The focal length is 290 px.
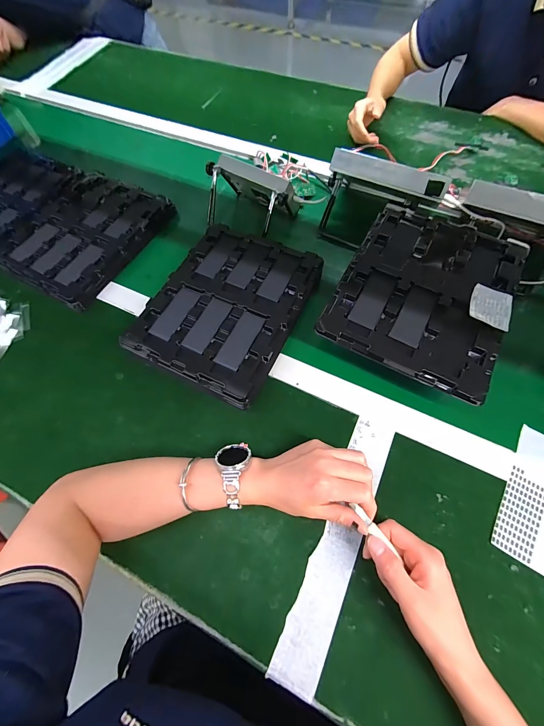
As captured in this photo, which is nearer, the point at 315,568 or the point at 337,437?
the point at 315,568

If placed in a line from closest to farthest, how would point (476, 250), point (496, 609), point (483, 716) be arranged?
point (483, 716), point (496, 609), point (476, 250)

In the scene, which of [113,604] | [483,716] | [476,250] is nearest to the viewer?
[483,716]

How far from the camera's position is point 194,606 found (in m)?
0.327

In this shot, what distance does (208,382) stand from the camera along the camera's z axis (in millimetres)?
402

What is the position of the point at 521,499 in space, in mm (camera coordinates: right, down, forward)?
(306, 167, 358)

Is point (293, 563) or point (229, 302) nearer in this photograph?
point (293, 563)

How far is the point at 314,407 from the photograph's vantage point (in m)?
0.417

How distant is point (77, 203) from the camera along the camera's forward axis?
0.598 m

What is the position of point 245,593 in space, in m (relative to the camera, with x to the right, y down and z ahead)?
(-0.031, 0.262, 0.332)

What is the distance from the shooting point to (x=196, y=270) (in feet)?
1.599

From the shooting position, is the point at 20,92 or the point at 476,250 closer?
the point at 476,250

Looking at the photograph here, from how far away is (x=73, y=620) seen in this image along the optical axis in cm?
23.6

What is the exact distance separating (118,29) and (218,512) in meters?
1.422

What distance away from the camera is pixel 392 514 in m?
0.358

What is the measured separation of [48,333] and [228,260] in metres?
0.325

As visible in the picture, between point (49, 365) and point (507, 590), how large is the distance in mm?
674

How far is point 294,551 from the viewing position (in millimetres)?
347

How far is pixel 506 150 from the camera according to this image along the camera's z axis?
2.015 feet

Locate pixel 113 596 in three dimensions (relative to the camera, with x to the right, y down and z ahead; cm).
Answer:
(-40.5, 59.9, 74.6)

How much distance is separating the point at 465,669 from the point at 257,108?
100.6 cm

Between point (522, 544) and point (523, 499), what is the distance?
50 millimetres

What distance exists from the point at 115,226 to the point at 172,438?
425 mm
